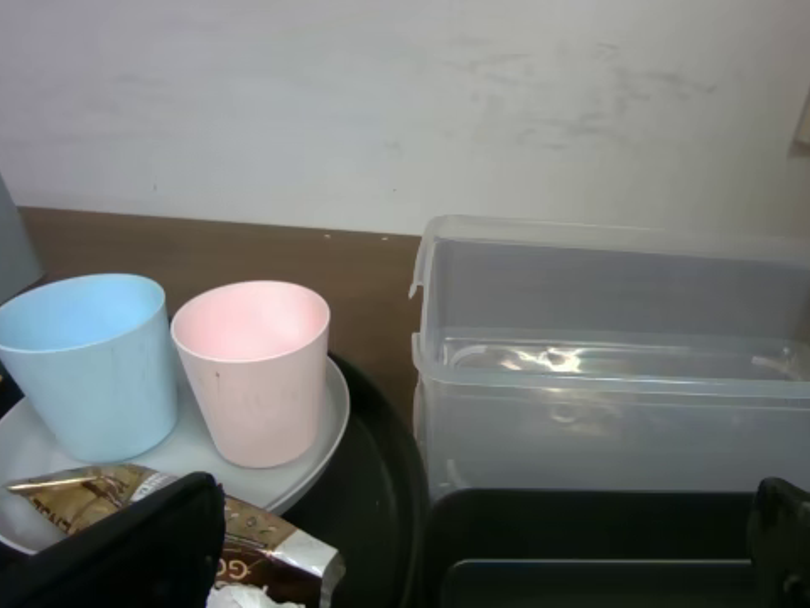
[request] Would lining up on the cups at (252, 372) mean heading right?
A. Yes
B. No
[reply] B
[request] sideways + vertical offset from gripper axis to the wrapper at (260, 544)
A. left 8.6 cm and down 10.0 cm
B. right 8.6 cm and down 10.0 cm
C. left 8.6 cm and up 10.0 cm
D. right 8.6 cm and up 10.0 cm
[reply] A
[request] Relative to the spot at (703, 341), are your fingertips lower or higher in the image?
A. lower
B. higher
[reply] A
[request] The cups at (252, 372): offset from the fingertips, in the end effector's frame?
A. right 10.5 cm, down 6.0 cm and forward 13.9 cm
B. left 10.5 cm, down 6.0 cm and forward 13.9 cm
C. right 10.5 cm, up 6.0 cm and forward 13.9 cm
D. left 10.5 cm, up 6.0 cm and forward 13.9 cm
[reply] B
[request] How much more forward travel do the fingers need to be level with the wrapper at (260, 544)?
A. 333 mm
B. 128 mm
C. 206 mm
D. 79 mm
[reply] D
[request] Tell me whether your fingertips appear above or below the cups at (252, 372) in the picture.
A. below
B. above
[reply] A
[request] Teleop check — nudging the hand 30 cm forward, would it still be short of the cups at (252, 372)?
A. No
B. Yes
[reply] A
